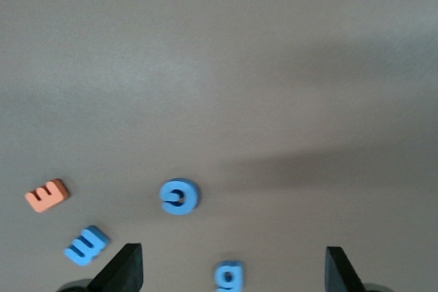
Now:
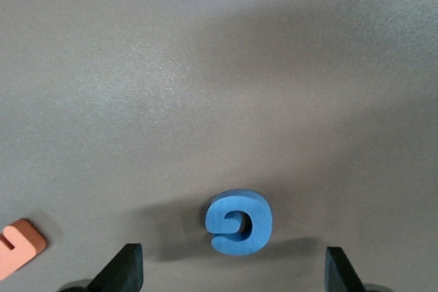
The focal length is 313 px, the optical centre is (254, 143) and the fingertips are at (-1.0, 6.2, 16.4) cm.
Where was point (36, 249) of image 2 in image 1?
[63, 197]
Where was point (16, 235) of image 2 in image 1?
[53, 187]
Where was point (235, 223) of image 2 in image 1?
[176, 196]
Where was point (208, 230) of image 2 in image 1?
[161, 198]
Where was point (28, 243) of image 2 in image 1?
[59, 193]
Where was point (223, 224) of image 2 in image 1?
[169, 195]
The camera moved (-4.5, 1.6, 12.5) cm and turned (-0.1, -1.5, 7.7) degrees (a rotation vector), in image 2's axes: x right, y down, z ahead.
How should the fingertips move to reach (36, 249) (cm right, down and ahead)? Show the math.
In image 1: (63, 197)
Lens distortion: small
Without the rotation = (63, 197) rotated by (0.1, 1.5, -7.7) degrees = (83, 220)
Disparity in x = 83 - 36 = 47 px
Pixels from centre = 83 - 254 = -171 px
Depth = (focal length * move right - pixels from centre * move ahead) / disparity = (313 * (-4.5) - (-171) * 12.5) / 47 = (-1408.5 - (-2137.5)) / 47 = 729 / 47 = 15.5 cm
Right of the camera = (x - centre x) * depth / focal length = (36 - 254) * 15.5 / 313 = -10.8 cm
Down from the camera = (y - centre y) * depth / focal length = (249 - 143) * 15.5 / 313 = 5.2 cm
From the fingertips = (right, down, depth) - fingertips = (-10.8, 5.2, 15.5) - (-1.0, 6.2, 16.4) = (-9.8, -1.0, -0.9) cm
Would the fingertips close on that exact spot? no
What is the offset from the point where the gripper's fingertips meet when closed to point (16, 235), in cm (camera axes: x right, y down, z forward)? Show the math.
In image 1: (53, 187)
Lens distortion: small
Without the rotation = (53, 187) rotated by (0.1, 1.5, -7.7) degrees = (72, 211)
Disparity in x = 72 - 16 = 56 px
Pixels from centre = 72 - 254 = -182 px
Depth = (focal length * move right - pixels from centre * move ahead) / disparity = (313 * (-4.5) - (-182) * 12.5) / 56 = (-1408.5 - (-2275)) / 56 = 866.5 / 56 = 15.5 cm
Right of the camera = (x - centre x) * depth / focal length = (16 - 254) * 15.5 / 313 = -11.8 cm
Down from the camera = (y - centre y) * depth / focal length = (235 - 143) * 15.5 / 313 = 4.6 cm
From the fingertips = (right, down, depth) - fingertips = (-11.8, 4.6, 15.5) - (-1.0, 6.2, 16.4) = (-10.8, -1.6, -0.9) cm
Would the fingertips close on that exact spot? no
